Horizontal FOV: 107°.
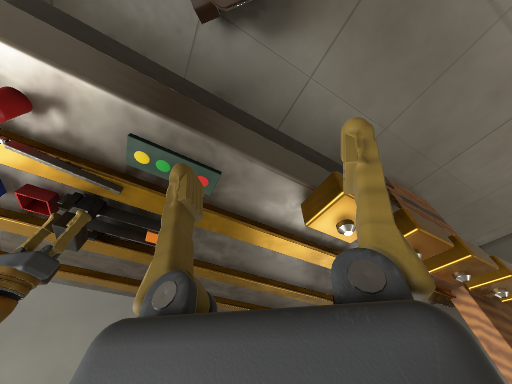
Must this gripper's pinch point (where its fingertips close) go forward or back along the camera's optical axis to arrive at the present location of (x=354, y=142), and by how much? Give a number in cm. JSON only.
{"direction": "back", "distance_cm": 3.5}

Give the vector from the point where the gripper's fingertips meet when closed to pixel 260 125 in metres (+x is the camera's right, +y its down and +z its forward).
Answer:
(0.016, -0.290, 0.757)

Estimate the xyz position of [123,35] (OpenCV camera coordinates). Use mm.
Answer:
(-642, -758, 917)

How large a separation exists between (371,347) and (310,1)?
119.2cm

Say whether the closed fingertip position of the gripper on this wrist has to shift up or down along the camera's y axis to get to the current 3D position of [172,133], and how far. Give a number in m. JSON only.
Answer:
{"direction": "up", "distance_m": 0.084}

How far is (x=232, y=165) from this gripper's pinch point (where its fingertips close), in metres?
0.264

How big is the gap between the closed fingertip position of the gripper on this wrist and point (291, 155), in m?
0.369

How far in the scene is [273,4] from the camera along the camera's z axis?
836 mm

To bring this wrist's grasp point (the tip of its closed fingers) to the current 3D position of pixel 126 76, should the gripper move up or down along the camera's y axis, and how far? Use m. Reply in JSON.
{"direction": "up", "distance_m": 0.192}

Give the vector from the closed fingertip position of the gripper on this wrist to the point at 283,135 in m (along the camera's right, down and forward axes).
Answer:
(0.133, -0.262, 0.821)

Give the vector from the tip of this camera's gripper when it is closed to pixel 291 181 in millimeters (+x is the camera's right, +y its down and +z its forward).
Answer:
(73, 0, 282)

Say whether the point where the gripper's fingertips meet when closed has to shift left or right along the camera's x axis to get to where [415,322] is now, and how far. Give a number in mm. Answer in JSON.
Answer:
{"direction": "right", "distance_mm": 23}

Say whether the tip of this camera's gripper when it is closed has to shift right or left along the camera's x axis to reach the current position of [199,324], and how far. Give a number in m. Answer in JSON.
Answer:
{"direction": "left", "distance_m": 0.019}

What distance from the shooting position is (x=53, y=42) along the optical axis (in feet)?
1.025

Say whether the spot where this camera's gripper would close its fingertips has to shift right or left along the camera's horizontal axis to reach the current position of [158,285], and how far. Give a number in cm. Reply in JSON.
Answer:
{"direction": "left", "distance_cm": 4.1}

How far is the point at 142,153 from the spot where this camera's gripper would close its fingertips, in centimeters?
32.0

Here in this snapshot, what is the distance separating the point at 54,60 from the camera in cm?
28.4

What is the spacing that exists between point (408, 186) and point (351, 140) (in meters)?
1.824

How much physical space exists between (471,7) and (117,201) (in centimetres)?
157.7

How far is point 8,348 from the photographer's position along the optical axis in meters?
1.263
